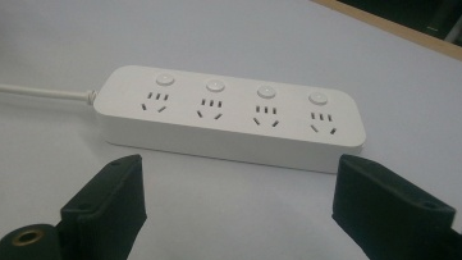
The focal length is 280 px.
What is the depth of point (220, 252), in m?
0.171
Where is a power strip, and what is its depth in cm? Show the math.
Position in the image: (209, 115)
Edge pixels: (95, 102), (364, 135)
Apparent span = √((364 - 95)² + (135 - 102)²) = 271 px
True span ≈ 20.0 cm
Depth = focal length × true span / apparent span = 280 × 20.0 / 271 = 20.7 cm
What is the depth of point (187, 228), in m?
0.180
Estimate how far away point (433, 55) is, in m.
0.365
